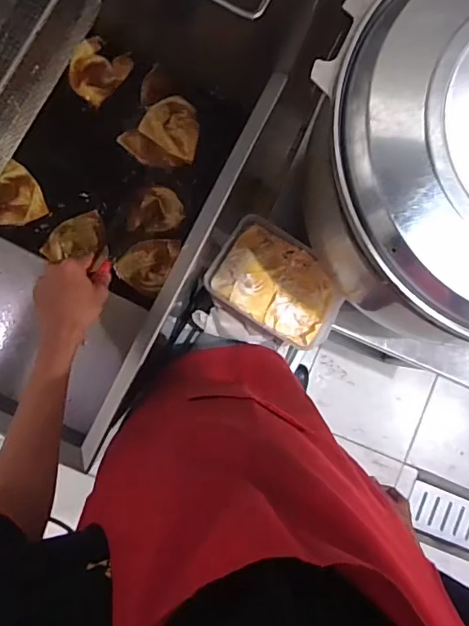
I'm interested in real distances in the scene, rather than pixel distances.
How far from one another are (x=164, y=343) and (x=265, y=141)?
489 mm

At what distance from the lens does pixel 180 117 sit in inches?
31.38

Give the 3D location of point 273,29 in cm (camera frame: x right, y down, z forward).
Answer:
(5.7, -41.6, 69.5)

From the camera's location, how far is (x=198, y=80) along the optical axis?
0.788 meters

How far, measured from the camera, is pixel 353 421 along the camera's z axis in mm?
1458

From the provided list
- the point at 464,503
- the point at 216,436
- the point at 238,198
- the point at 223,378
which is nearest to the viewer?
the point at 216,436

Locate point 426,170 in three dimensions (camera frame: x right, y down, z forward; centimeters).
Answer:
(20.7, -15.4, 51.3)

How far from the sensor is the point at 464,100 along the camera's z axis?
1.705ft

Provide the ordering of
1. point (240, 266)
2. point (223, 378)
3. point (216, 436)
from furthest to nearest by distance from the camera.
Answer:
point (240, 266)
point (223, 378)
point (216, 436)

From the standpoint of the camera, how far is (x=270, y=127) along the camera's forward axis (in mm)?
1003

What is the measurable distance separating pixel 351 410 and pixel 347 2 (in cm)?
114.1

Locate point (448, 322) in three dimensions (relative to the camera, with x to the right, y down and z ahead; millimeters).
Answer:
(251, 11, 557)

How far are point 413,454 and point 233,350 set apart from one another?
85.5 cm

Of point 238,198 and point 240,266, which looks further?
point 238,198

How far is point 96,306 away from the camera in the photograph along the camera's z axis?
574 millimetres

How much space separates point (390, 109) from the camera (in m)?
0.519

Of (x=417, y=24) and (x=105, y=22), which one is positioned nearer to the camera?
(x=417, y=24)

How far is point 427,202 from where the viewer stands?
1.685 ft

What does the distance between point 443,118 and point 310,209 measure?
264mm

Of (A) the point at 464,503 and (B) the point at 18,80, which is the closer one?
(B) the point at 18,80

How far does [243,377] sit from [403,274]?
32.4 cm

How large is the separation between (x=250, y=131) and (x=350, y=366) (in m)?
0.970

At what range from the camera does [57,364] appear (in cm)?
51.8
